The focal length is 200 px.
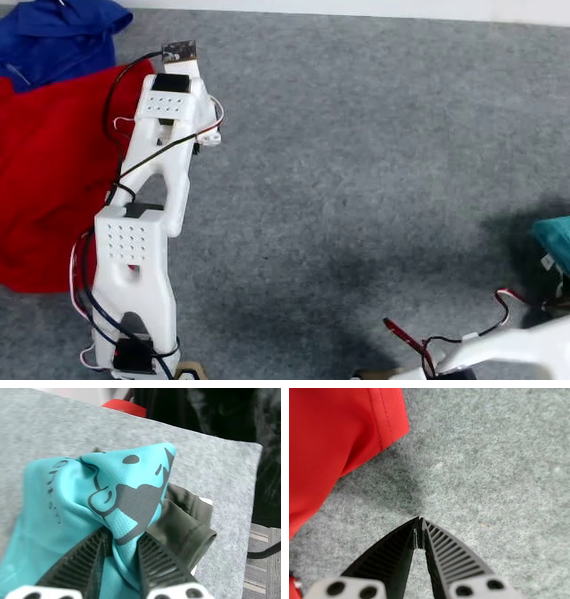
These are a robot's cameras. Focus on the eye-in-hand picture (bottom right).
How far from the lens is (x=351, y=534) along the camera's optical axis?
0.419 ft

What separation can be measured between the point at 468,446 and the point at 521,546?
3.00 inches

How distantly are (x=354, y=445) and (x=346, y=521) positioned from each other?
0.157 ft

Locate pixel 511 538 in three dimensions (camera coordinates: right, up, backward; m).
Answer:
(0.055, -0.030, -0.130)

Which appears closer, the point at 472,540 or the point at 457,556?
the point at 457,556

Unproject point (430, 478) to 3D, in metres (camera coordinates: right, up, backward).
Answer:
(0.002, 0.007, -0.116)

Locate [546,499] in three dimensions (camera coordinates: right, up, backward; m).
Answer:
(0.072, -0.005, -0.121)

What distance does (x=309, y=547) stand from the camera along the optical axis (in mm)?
130

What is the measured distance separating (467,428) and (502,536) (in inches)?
2.85

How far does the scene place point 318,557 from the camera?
133 mm

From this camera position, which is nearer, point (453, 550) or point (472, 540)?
point (453, 550)

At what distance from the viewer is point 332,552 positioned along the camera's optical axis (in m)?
0.132

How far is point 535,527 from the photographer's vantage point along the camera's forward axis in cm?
12.8

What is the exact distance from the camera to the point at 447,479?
0.116 meters

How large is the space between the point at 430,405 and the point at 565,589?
15.9cm

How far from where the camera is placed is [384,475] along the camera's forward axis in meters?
0.115

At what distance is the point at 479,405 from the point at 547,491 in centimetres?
6.5

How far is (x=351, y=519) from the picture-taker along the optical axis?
124 millimetres

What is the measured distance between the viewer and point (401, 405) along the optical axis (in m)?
0.102

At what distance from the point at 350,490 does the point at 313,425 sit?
3.9 cm
